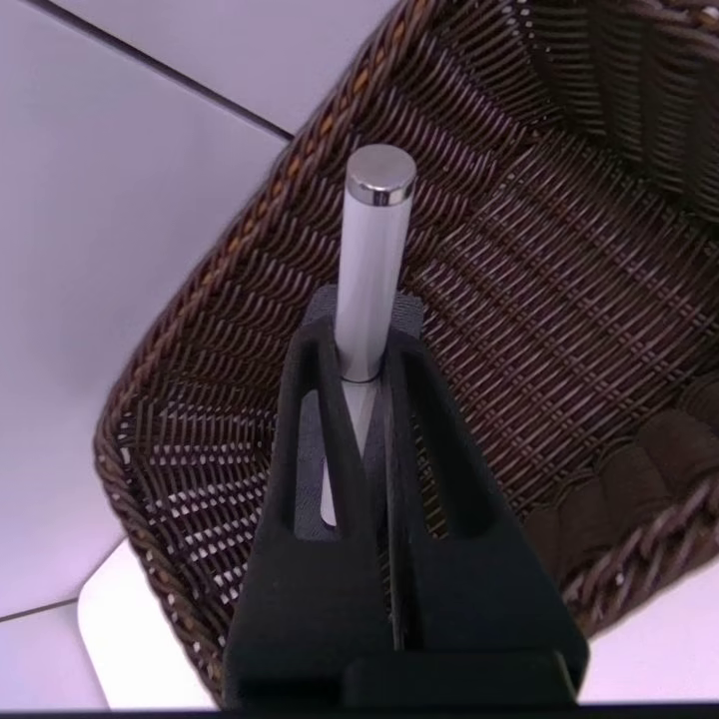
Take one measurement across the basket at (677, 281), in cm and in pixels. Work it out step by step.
Real span: about 20.1 cm
Edges: (350, 68), (682, 574)
Span in the image = sqrt((682 - 350)^2 + (574 - 68)^2) = 605 px
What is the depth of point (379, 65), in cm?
23.5
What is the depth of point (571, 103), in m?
0.263
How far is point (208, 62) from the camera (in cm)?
21.4
